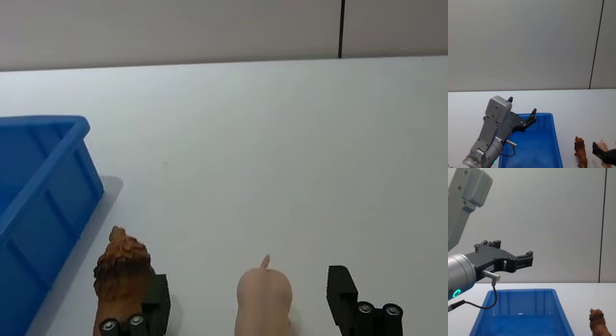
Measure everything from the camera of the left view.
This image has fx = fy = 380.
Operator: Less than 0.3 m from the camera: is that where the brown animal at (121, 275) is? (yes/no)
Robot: Yes.
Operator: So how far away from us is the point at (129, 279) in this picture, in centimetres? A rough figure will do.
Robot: That's 20 cm.
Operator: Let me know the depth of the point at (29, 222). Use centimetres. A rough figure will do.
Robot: 25 cm, roughly.
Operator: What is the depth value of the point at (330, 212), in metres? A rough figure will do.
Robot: Around 0.30 m.
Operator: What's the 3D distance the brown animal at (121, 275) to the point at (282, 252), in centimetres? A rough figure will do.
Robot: About 12 cm, straight-line.
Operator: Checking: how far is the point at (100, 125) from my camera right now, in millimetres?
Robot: Depth: 441 mm.
